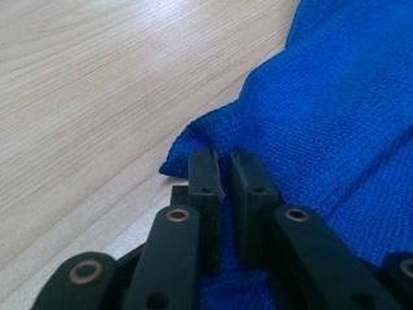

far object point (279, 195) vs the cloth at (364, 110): the cloth at (364, 110)
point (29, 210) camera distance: 4.3 inches
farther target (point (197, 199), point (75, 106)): point (75, 106)
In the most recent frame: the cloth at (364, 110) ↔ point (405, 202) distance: 1.3 inches
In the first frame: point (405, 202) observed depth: 3.5 inches
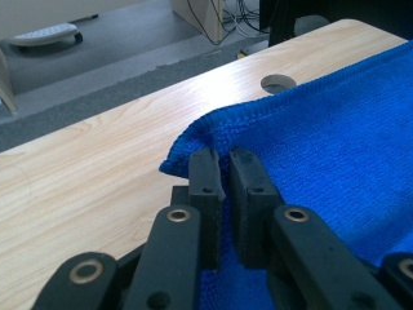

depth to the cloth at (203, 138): 4.3 inches
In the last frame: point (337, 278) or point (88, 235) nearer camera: point (337, 278)
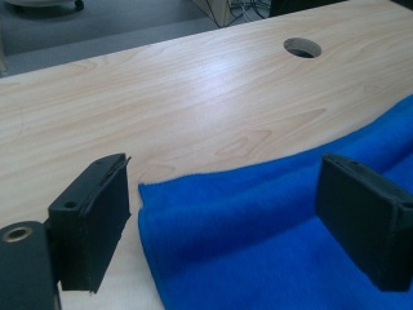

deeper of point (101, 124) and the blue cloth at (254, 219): point (101, 124)
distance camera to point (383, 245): 2.8 inches
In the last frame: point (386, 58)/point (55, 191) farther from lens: point (386, 58)
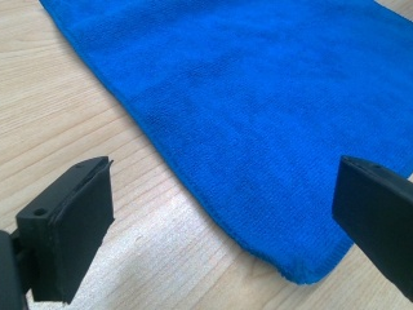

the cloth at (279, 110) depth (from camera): 7.9 inches
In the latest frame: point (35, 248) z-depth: 2.4 inches
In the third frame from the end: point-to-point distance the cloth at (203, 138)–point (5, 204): 10.6 inches
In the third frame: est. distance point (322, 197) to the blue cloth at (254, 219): 3.7 inches
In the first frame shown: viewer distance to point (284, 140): 3.9 inches
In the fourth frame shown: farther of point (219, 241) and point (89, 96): point (89, 96)
